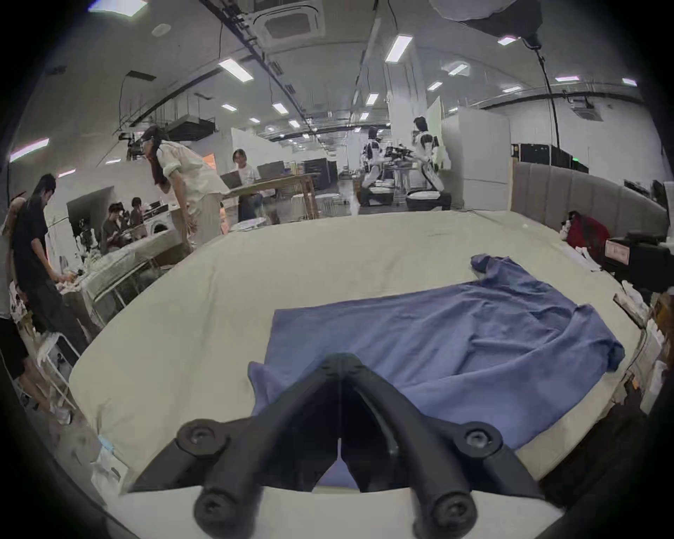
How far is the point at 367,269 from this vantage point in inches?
19.82

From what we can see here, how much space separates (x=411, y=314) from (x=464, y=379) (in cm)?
14.8

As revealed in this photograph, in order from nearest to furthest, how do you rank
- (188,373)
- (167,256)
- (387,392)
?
(387,392), (188,373), (167,256)

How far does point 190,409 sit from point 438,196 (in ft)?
10.569

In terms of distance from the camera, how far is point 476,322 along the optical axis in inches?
10.89

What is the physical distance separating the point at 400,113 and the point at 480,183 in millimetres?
3597

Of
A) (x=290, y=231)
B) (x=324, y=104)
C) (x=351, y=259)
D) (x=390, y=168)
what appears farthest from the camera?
(x=324, y=104)

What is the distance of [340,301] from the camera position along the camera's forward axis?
1.300 ft

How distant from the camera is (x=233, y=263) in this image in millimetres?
654

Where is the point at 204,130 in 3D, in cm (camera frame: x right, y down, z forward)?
(-430.8, -454.3, 449.3)

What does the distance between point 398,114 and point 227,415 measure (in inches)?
254.99

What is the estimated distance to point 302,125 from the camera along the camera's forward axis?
254.98 inches

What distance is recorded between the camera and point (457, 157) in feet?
8.337

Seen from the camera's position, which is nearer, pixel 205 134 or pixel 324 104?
pixel 205 134

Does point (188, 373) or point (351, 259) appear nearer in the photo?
point (188, 373)

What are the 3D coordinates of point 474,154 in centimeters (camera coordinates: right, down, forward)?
(211.7, -179.8, 228.6)

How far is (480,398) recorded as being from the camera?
6.68 inches

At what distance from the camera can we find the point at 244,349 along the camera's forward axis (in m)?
0.299

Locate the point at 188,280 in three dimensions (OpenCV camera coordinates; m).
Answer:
(-0.524, 0.037, 0.578)

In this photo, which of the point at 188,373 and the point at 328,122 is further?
the point at 328,122

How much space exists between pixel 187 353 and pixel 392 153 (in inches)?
135.61

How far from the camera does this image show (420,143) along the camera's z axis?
2.395 m

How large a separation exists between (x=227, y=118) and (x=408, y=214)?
7.776 meters
